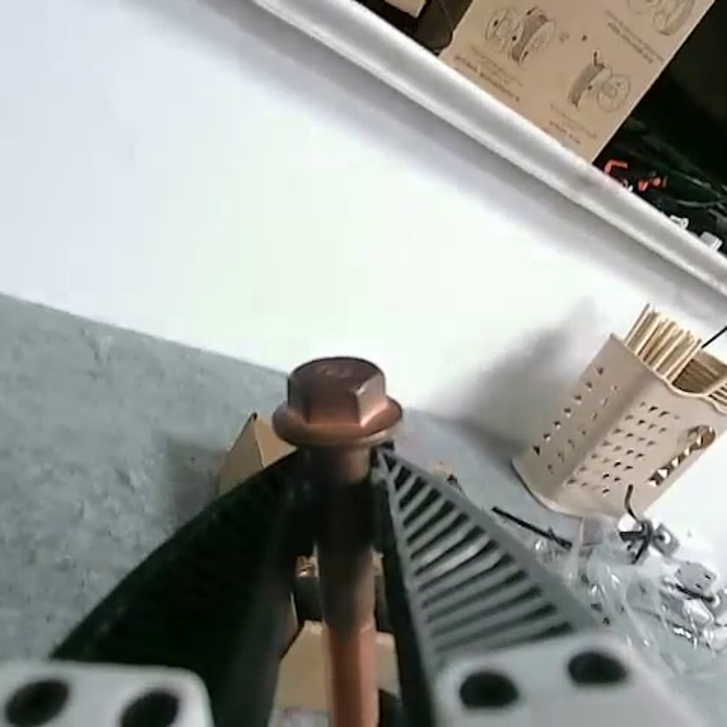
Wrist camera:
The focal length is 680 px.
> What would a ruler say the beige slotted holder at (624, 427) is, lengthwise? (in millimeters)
220 millimeters
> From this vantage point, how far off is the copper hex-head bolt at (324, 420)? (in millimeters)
111 millimeters
